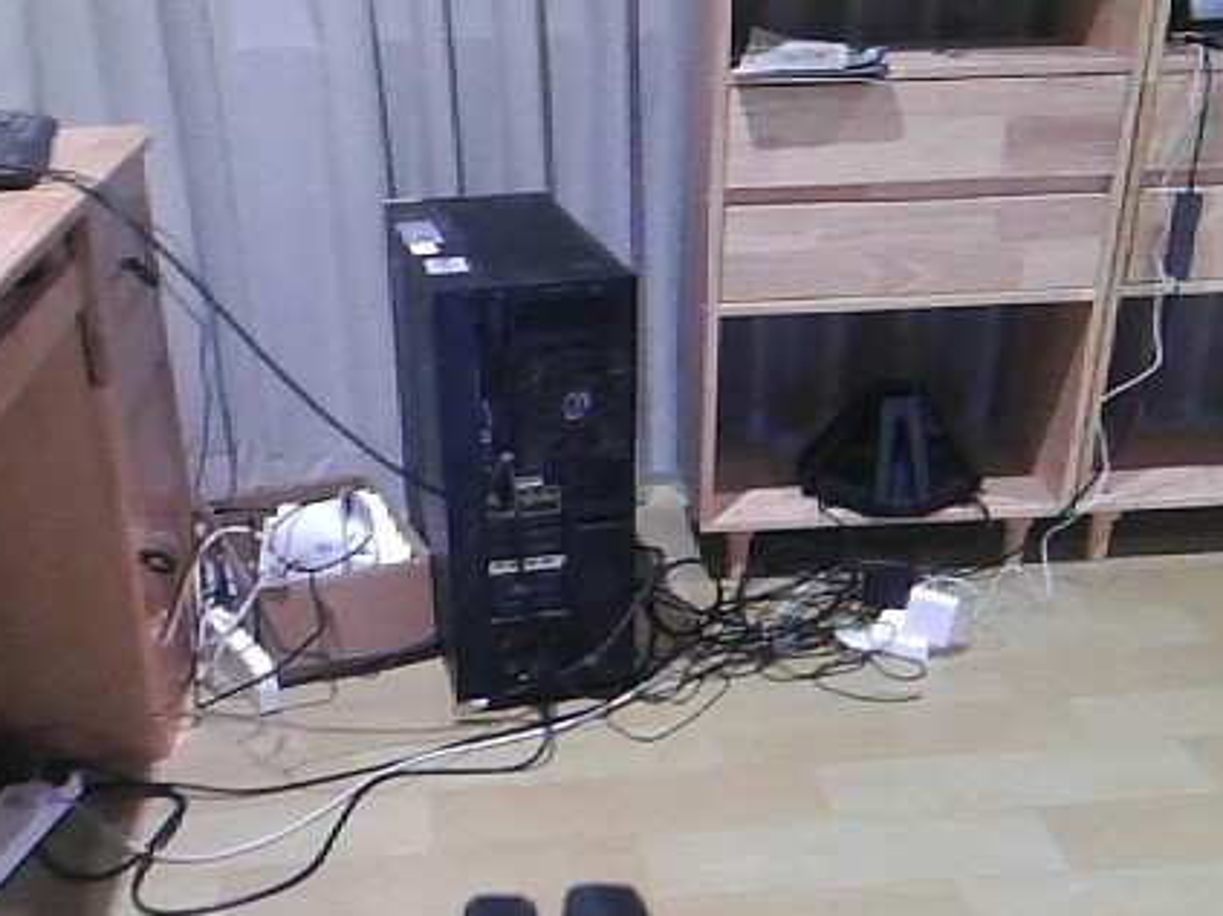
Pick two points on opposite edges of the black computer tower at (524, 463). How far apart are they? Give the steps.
Actual size ≈ 73.8 cm
Endpoints: (507, 194), (540, 699)
Size in the image = sqrt((540 - 507)^2 + (699 - 194)^2) = 506 px
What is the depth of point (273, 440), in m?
2.476
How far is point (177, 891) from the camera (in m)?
1.617
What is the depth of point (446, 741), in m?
1.888
